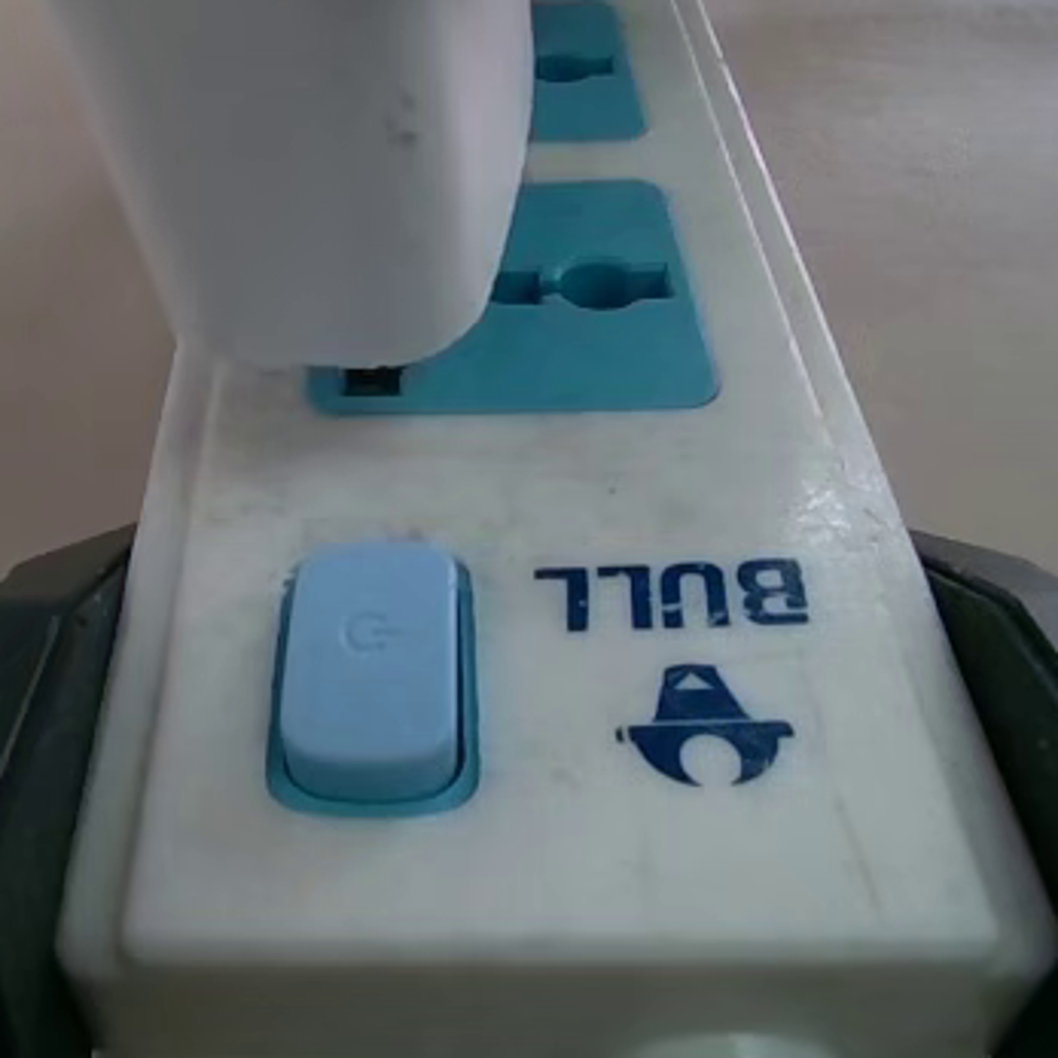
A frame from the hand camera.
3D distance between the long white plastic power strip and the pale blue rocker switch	1.7 cm
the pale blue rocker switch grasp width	1.2 cm
